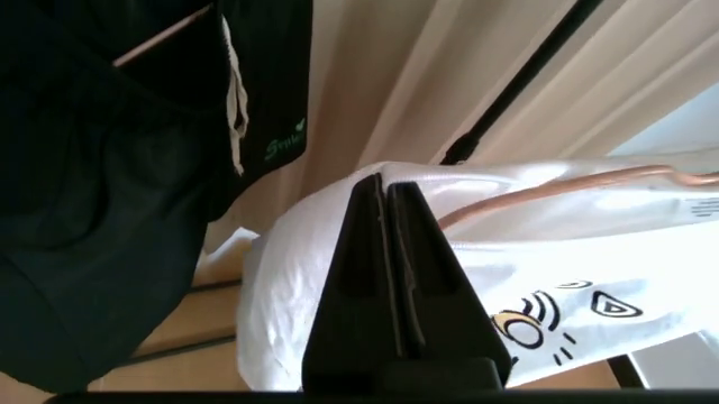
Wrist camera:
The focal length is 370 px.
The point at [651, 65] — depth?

about 85.3 cm

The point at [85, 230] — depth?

about 24.1 cm

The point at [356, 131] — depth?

about 81.5 cm

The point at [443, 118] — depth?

about 84.3 cm

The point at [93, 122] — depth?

about 22.2 cm

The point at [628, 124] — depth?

about 112.5 cm

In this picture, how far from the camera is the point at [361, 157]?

about 88.5 cm

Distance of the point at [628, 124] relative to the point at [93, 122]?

about 136.8 cm

